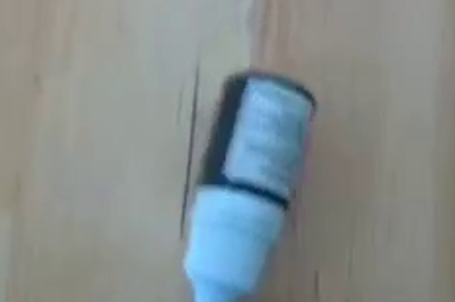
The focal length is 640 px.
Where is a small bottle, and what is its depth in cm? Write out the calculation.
Location: (253, 161)
Endpoints: (198, 188), (285, 212)
Size in the image = √((285 - 198)² + (212 - 188)²) = 90 px
Real size ≈ 1.7 cm
Depth = focal length · real size / size in the image = 640 · 1.7 / 90 = 12.1 cm
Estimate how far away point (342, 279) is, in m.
0.134
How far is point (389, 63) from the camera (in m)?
0.140
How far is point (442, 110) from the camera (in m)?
0.140
